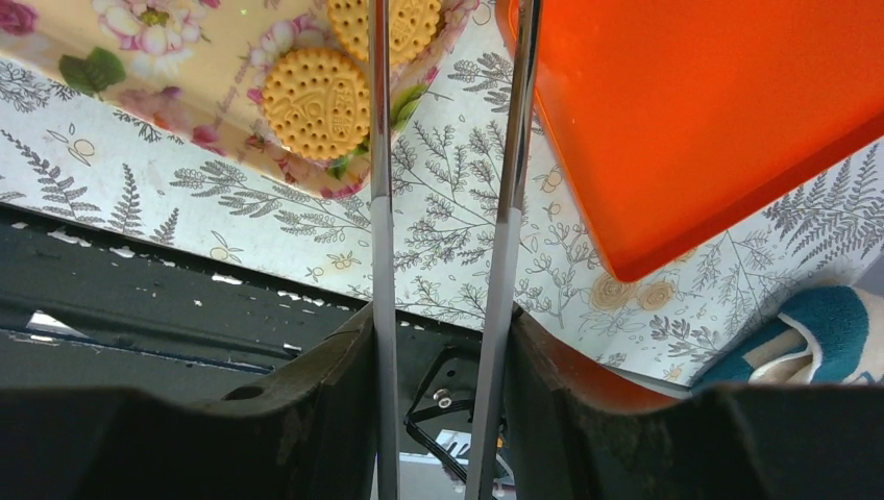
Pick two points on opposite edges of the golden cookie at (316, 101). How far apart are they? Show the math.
Physical size ≈ 4.8 cm
Opposite edges: (316, 48), (316, 159)
Size in pixels = 159 - 48 = 111 px
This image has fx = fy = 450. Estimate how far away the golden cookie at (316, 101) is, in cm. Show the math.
Depth = focal length · physical size / size in pixels = 450 · 4.8 / 111 = 19.5 cm
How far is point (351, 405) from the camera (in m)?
0.087
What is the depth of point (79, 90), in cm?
17.1
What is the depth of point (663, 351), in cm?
37.7
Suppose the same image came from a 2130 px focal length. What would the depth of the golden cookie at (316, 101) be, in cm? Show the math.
Depth = focal length · physical size / size in pixels = 2130 · 4.8 / 111 = 92.1 cm
